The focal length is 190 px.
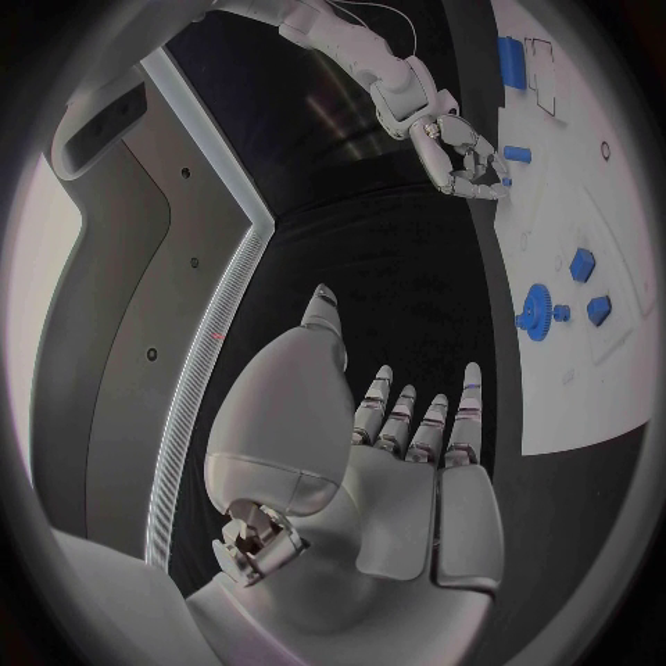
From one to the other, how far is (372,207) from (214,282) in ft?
4.030

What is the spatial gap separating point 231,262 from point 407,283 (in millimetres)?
1289

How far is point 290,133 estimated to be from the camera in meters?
1.121

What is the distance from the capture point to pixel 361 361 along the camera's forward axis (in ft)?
2.415

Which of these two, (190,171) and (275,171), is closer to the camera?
(190,171)

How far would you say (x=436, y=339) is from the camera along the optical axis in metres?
0.630

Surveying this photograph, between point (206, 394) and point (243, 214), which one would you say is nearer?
point (206, 394)

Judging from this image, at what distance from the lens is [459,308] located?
2.067 feet

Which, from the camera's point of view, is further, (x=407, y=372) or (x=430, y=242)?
(x=430, y=242)

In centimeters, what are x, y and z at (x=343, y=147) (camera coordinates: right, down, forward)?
(6.0, -110.5, 112.8)

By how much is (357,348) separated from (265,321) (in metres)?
0.612

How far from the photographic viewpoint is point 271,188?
1.531 m

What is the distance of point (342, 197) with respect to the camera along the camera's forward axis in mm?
1418

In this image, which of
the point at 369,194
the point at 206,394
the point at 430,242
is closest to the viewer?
the point at 430,242

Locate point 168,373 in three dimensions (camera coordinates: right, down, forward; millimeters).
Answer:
(-1099, 217, 925)

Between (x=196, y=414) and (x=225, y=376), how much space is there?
348 mm

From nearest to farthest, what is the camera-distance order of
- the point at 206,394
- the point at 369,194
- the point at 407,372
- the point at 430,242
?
the point at 407,372 < the point at 430,242 < the point at 206,394 < the point at 369,194

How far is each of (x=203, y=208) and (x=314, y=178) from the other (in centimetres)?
92.1

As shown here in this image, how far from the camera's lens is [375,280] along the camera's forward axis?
2.894ft

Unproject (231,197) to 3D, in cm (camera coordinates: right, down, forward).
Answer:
(-88.3, -91.7, 127.7)

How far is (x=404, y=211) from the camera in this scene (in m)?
1.023

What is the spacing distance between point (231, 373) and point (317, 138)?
1.472 meters

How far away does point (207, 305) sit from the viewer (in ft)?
3.811
